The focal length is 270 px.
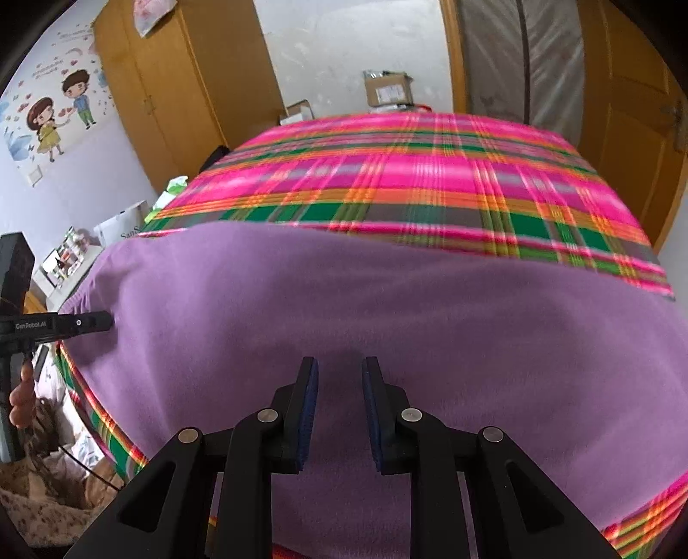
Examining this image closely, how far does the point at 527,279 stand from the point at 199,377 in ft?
0.68

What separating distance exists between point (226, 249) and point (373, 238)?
0.394ft

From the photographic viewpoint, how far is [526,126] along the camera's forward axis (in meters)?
0.40

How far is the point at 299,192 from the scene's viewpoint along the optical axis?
0.30m

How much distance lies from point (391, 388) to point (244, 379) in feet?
0.28

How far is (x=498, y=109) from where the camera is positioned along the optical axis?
1.06 metres

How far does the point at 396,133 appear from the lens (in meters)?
0.39

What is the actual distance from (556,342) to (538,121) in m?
1.73

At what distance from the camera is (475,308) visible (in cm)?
13.0

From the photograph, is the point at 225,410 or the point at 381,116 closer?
the point at 225,410

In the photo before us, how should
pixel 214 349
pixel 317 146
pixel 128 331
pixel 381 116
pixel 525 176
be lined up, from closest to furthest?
pixel 214 349 → pixel 128 331 → pixel 525 176 → pixel 317 146 → pixel 381 116

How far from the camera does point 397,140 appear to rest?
36.7cm

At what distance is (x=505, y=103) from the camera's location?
1.01 m

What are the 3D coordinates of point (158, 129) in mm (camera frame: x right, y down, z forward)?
(-981, -882, 937)

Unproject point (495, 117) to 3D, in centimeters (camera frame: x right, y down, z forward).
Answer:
(89.6, -105.1, 110.6)

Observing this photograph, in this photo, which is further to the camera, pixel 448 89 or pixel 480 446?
pixel 448 89

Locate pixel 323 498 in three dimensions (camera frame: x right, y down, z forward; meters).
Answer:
(-0.009, 0.090, 0.092)

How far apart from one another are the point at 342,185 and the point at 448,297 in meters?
0.20

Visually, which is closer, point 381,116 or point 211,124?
point 381,116

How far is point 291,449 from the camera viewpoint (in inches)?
2.62

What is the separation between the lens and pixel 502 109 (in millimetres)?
1045

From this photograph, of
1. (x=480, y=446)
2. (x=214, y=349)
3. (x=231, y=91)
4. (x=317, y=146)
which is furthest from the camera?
(x=231, y=91)

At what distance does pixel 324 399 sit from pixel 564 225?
0.844 ft
